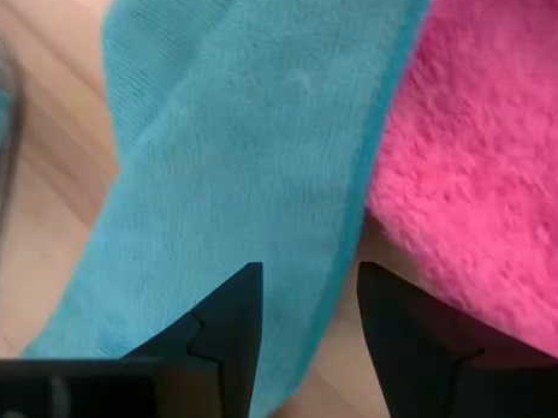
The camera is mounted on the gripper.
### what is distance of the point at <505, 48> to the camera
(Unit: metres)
0.092 metres.

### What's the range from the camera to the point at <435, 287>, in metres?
0.098 metres.

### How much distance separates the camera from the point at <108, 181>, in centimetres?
15.7 centimetres.

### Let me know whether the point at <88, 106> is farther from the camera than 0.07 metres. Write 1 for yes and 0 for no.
1

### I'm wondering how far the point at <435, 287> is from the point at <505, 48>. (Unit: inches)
2.4 inches.

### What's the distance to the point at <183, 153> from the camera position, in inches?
5.0 inches.

